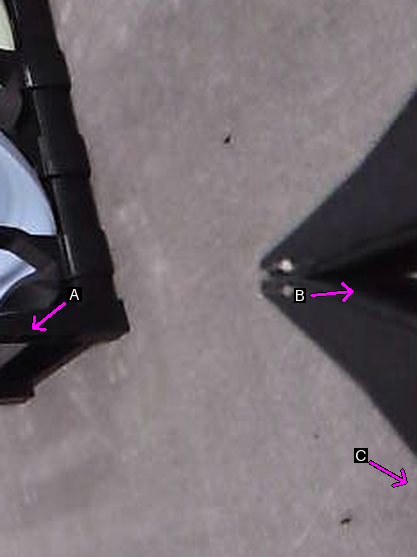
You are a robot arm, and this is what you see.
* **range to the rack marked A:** 35.0 centimetres
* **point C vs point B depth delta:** 14.7 centimetres
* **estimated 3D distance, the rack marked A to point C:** 17.0 centimetres
